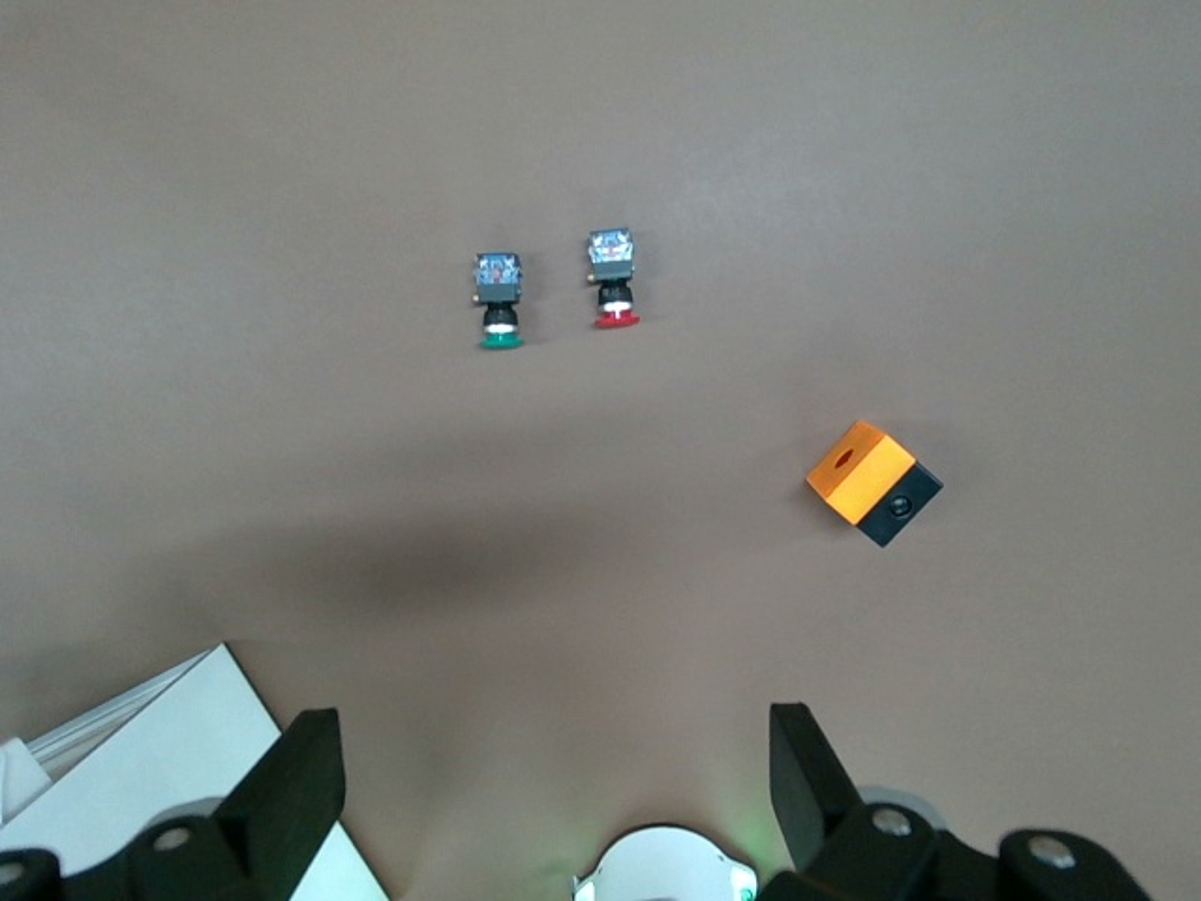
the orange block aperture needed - 70 millimetres
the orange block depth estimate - 583 millimetres
